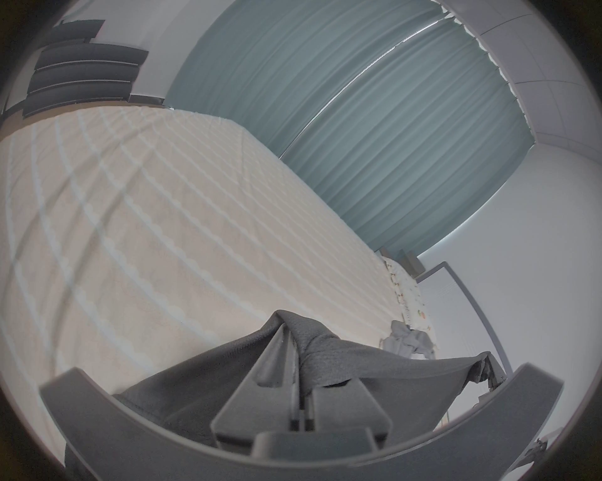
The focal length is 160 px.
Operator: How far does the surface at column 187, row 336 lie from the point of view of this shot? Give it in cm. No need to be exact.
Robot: 17 cm
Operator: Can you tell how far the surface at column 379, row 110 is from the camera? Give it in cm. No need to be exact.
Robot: 101 cm
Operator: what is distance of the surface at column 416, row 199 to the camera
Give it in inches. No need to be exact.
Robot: 51 in
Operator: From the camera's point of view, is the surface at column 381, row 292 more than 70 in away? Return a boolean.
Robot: False
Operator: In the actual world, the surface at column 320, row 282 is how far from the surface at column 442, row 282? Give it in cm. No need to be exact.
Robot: 131 cm
